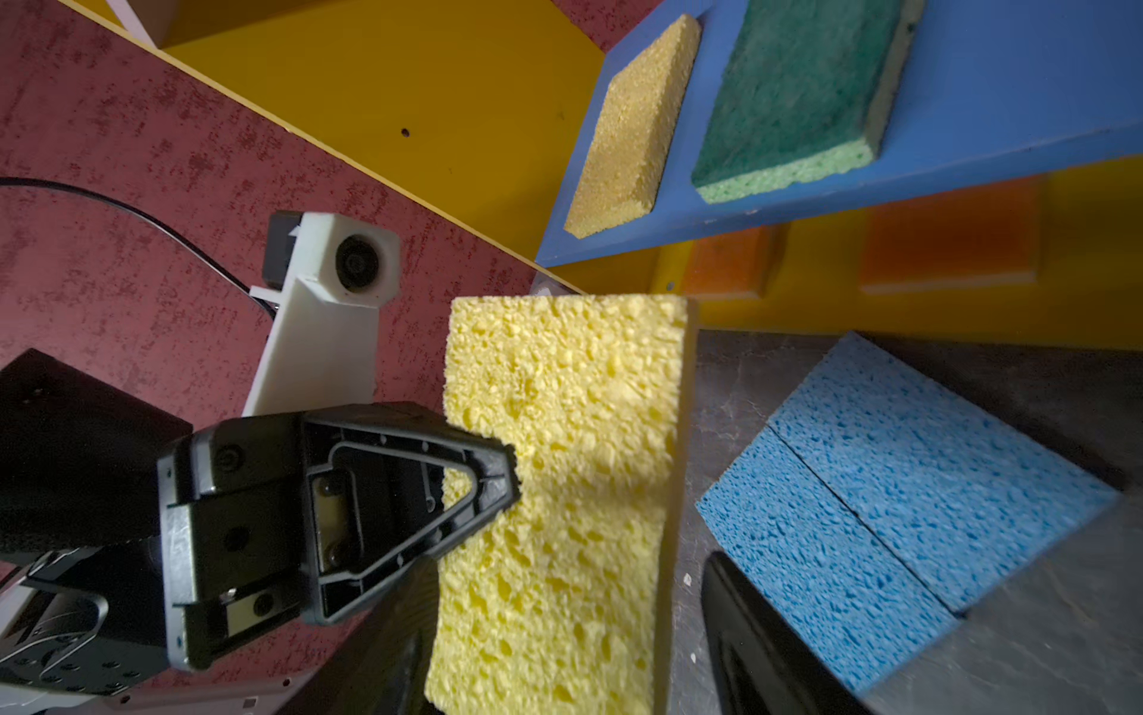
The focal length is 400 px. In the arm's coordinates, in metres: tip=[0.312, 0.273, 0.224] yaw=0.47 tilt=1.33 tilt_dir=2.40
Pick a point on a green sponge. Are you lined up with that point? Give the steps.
Green sponge: at (811, 75)
Where the gripper would land if lowered vertically: (610, 584)
Gap right in the image ~ 0.093 m
Gap up in the image ~ 0.142 m
Image right, in the arm's axes = (cos(yaw), sin(yaw)) = (cos(0.47), sin(0.47)) = (0.892, 0.453)
Image up, in the arm's axes = (-sin(yaw), cos(yaw)) = (-0.453, 0.892)
Move = gap right * image right + gap up * image up = 0.093 * (0.892, 0.453) + 0.142 * (-0.453, 0.892) = (0.019, 0.169) m
New position = tip + move = (0.312, 0.273) + (0.019, 0.169) = (0.331, 0.442) m
Length of the move = sqrt(0.019**2 + 0.169**2) = 0.170 m
Lined up (within 0.02 m)? 0.170 >= 0.02, so no
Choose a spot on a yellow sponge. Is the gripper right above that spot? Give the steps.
Yellow sponge: at (569, 373)
Where the gripper would land if lowered vertically: (610, 584)
Gap right in the image ~ 0.011 m (measured in the arm's xy plane; from this camera angle, the point appears left of the landing spot)
Gap up in the image ~ 0.047 m
Image right, in the arm's axes = (cos(yaw), sin(yaw)) = (cos(0.47), sin(0.47)) = (0.892, 0.453)
Image up, in the arm's axes = (-sin(yaw), cos(yaw)) = (-0.453, 0.892)
Move = gap right * image right + gap up * image up = 0.011 * (0.892, 0.453) + 0.047 * (-0.453, 0.892) = (-0.011, 0.047) m
New position = tip + move = (0.312, 0.273) + (-0.011, 0.047) = (0.301, 0.320) m
Length of the move = sqrt((-0.011)**2 + 0.047**2) = 0.048 m
Lined up (within 0.02 m)? 0.048 >= 0.02, so no
